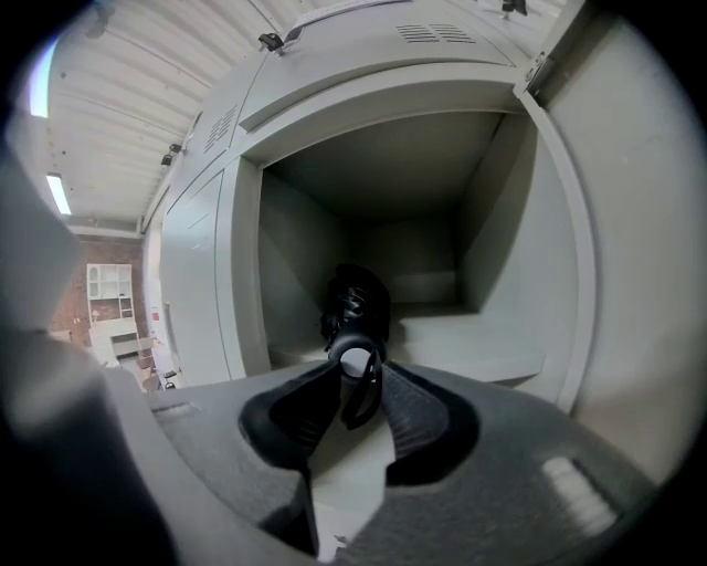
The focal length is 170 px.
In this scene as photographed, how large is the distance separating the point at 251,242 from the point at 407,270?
398 mm

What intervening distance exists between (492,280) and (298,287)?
295mm

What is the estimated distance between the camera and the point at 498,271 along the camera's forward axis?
0.187 meters

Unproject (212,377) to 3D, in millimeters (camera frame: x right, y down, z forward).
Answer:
(-181, 124, 155)

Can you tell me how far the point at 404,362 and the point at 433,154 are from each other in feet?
0.792

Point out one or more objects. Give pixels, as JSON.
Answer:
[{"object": "folded black umbrella", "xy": [356, 304]}]

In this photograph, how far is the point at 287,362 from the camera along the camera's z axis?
0.563ft

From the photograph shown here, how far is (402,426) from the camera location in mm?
80

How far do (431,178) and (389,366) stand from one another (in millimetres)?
272

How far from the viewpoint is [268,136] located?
11.0 cm

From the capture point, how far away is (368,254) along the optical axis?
0.486m

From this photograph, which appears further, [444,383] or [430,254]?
[430,254]

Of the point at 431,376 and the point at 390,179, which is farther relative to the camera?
the point at 390,179

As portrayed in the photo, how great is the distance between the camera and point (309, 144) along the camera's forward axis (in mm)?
121

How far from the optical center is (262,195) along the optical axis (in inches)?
7.34

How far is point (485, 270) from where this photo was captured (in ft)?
0.759

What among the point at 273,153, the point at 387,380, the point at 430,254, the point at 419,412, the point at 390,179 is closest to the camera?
the point at 419,412

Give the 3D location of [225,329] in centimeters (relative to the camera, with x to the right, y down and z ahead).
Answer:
(-12.2, 4.7, 13.1)
